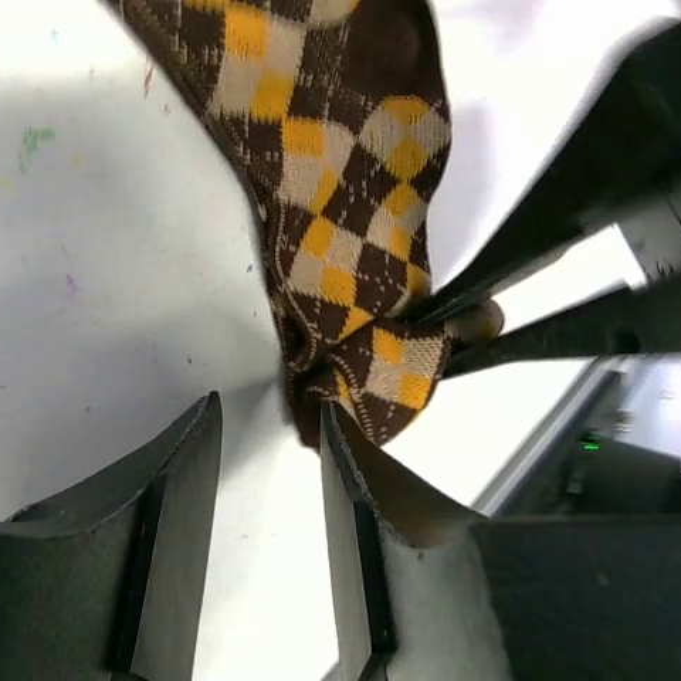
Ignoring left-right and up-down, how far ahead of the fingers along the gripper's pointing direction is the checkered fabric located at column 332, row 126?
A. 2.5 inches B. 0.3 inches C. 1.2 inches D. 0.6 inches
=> A
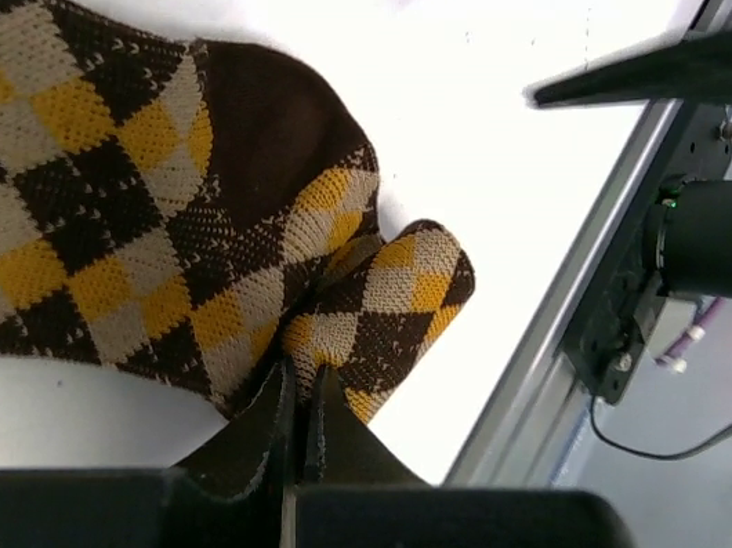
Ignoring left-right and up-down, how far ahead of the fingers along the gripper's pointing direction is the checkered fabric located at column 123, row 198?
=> 0.5 inches.
